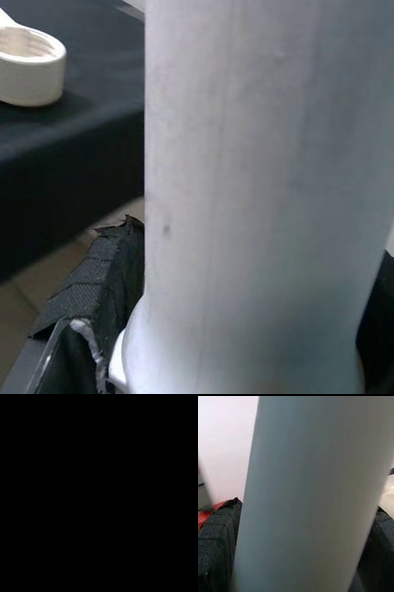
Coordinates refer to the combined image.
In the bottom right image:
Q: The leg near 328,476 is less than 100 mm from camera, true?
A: yep
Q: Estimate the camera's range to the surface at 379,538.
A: 71 mm
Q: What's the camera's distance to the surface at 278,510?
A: 57 mm
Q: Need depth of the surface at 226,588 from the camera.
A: 67 mm
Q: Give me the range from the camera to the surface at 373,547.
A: 74 mm
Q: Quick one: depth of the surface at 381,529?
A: 73 mm
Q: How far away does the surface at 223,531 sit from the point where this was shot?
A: 70 mm
